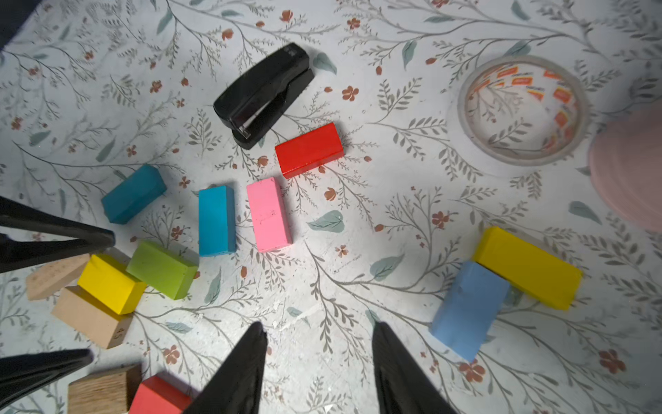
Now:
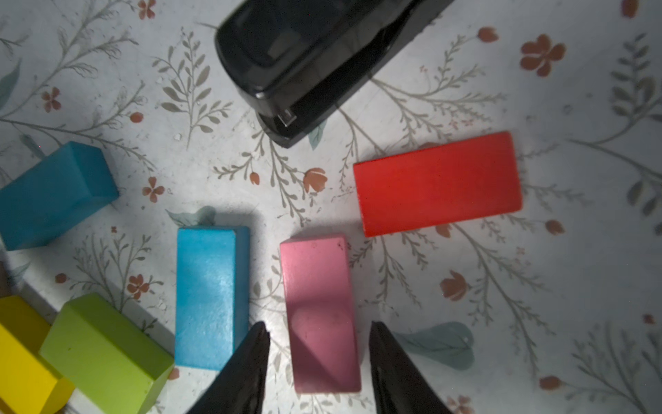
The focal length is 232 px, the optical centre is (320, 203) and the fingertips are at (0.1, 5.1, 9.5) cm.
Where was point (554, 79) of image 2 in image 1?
[356, 101]
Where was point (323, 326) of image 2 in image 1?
[268, 216]
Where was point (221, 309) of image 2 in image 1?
[221, 225]
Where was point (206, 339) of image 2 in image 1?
[215, 240]
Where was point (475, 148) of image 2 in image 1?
[321, 130]
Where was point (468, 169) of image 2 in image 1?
[319, 138]
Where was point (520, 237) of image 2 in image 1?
[354, 166]
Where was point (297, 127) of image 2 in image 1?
[251, 138]
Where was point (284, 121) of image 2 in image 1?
[245, 136]
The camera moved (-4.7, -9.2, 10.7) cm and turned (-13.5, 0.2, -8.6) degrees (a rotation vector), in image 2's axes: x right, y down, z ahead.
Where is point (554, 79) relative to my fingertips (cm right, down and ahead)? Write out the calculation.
Match in image 1: (356, 101)
Lens distortion: small
Corrected for the turn = (356, 101) rotated by (13.5, -0.2, 8.6) degrees = (382, 35)
Shift in x = 382 - 554 = -172 px
Pixels from centre = 382 - 320 = 62 px
Depth = (focal length * move right - pixels from centre * move ahead) / shift = (232 * (-4.7) - 62 * 10.7) / (-172) = (-1090.4 - 663.4) / (-172) = -1753.8 / (-172) = 10.2 cm
Right of the camera: about 10.3 cm
Down from the camera: about -5.1 cm
Offset = (right, down, depth) - fingertips = (10.3, -5.1, 10.2) - (0.1, 5.1, 9.5) = (10.2, -10.2, 0.7) cm
Would closing now pinch that exact spot? no
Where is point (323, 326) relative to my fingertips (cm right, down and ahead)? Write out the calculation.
Match in image 1: (268, 216)
Lens distortion: small
Corrected for the turn = (268, 216) rotated by (13.5, -0.2, 8.6) degrees = (269, 153)
Shift in y = 153 - 326 = -173 px
Pixels from centre = 153 - 203 = -50 px
Depth = (focal length * move down - pixels from centre * move ahead) / shift = (232 * (-9.2) - (-50) * 10.7) / (-173) = (-2134.4 - (-535)) / (-173) = -1599.4 / (-173) = 9.2 cm
Right of the camera: about 0.1 cm
Down from the camera: about 4.6 cm
Offset = (right, down, depth) - fingertips = (0.1, 4.6, 9.2) - (0.1, 5.1, 9.5) = (0.0, -0.5, -0.3) cm
Would closing now pinch that exact spot? yes
